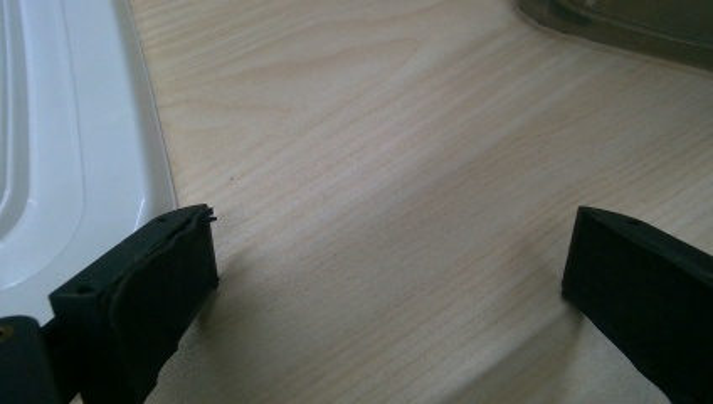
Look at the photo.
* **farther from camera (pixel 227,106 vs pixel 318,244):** pixel 227,106
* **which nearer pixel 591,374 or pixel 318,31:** pixel 591,374
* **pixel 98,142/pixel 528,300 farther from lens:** pixel 98,142
